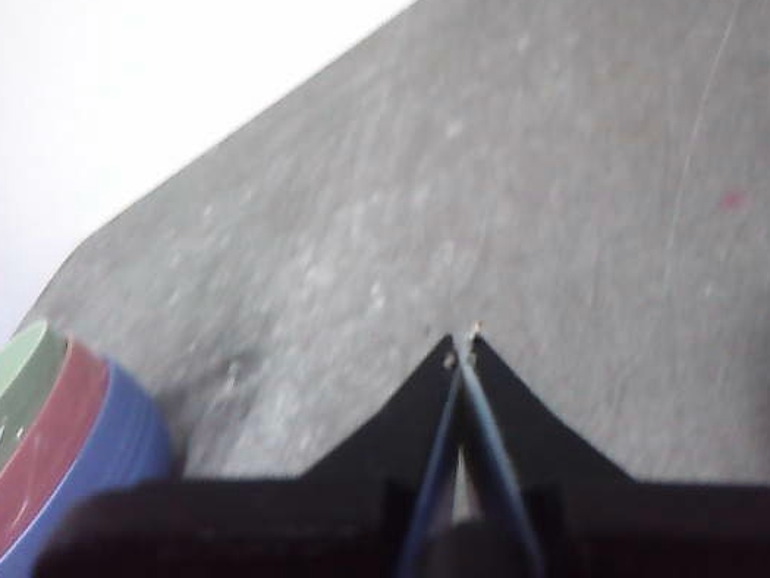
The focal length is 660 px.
If the robot kept only the right half of the image, would the part of the blue bowl at pixel (125, 449) still be visible? Format: JSON

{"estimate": "no"}

If the robot kept only the right half of the image, would the red bowl at pixel (25, 483) still be visible? Format: JSON

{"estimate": "no"}

